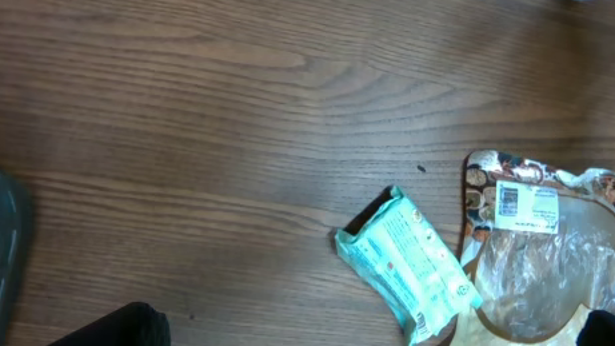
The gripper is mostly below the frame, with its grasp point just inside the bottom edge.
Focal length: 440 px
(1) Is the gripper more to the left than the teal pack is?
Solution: yes
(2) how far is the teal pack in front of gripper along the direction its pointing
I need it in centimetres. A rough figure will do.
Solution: 21cm
